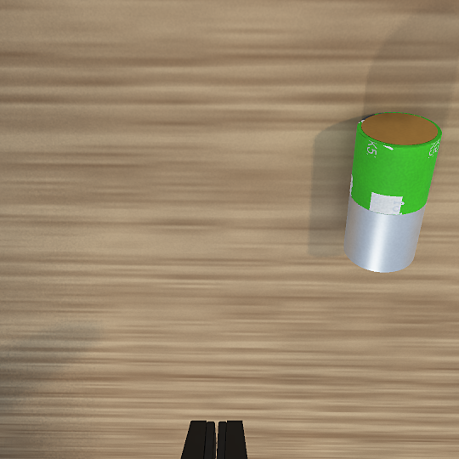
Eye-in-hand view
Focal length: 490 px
Does the battery lie on the left-hand or right-hand side of the gripper? -> Right.
How far is the fingertip position from point <25, 238>? Measure in millimetres. -> 117 millimeters.
Give the horizontal offset in the image from the fingertips to point <412, 167>. Measure in millimetres. -> Right by 58 millimeters.
Straight-line distance, gripper fingertips to point <329, 150>? Measure in millimetres. -> 100 millimeters.
How far does the TCP still need to travel forward to reach the level of the battery? Measure in millimetres. -> 55 millimeters.
